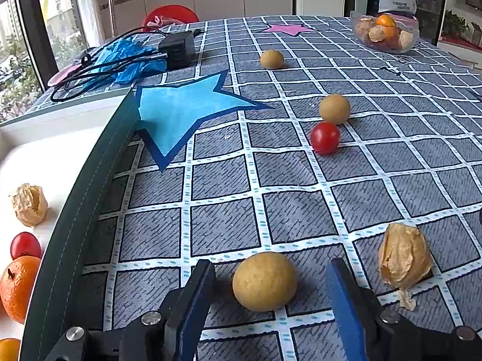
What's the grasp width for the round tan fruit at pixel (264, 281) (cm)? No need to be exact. About 3 centimeters.
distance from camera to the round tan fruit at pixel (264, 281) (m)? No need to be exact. 0.10 meters from the camera.
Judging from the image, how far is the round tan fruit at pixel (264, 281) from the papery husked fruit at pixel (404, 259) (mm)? About 62 millimeters.
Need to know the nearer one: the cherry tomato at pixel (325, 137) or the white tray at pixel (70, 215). The nearer one is the white tray.
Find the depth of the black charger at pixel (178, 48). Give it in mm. Estimated at 292 millimeters.
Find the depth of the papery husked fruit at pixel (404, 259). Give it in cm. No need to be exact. 11 centimeters or so.
